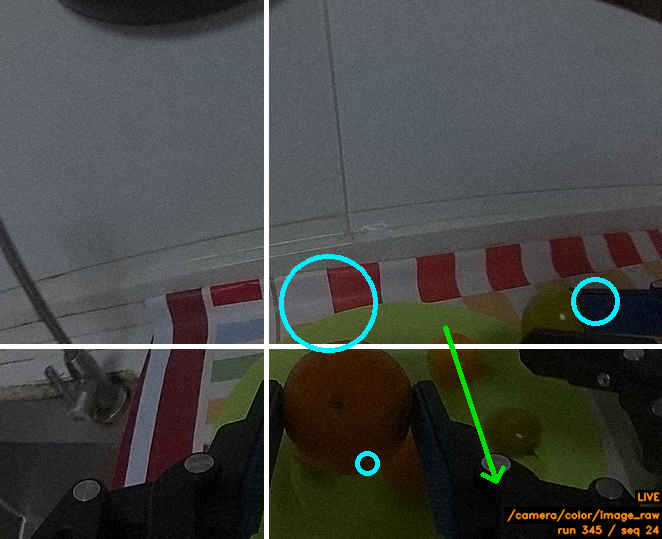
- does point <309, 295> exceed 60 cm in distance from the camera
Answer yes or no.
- No.
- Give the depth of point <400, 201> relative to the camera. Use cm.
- Approximately 30.6 cm.
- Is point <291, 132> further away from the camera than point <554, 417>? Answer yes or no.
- Yes.
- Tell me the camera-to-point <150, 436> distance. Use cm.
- Approximately 22.4 cm.
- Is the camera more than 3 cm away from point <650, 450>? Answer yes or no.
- Yes.
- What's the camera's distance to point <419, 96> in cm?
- Approximately 25.8 cm.
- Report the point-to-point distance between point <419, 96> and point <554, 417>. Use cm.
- Approximately 23.1 cm.
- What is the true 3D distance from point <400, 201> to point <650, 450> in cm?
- Approximately 26.2 cm.
